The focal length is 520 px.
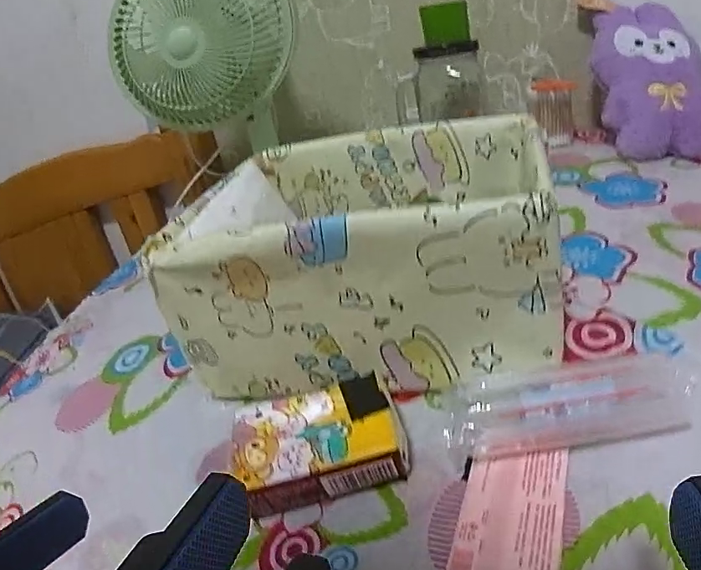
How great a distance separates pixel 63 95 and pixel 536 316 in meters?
0.91

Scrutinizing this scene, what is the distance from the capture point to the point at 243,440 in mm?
215

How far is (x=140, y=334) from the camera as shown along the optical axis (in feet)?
1.28

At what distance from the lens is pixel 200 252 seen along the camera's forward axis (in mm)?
225

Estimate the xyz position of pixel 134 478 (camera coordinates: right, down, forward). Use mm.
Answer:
(-121, 98, 247)

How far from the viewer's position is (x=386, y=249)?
0.20 metres

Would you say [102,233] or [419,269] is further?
[102,233]

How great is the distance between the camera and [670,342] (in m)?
0.23

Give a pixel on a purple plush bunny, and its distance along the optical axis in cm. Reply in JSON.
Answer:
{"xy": [660, 93], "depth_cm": 44.3}

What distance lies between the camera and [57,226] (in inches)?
35.21

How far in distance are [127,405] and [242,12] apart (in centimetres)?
36.7

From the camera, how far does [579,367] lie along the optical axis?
0.19 metres

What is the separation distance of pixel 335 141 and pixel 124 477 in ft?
0.81

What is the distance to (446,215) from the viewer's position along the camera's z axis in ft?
0.63

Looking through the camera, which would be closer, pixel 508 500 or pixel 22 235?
pixel 508 500

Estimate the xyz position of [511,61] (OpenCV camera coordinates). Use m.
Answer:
(0.194, -0.294, 0.600)

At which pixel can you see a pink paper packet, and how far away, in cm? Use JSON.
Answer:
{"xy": [513, 547], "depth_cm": 15.2}

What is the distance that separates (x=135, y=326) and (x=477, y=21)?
0.53m

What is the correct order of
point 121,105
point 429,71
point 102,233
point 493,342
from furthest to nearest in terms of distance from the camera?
1. point 102,233
2. point 121,105
3. point 429,71
4. point 493,342

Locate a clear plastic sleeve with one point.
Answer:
(571, 408)
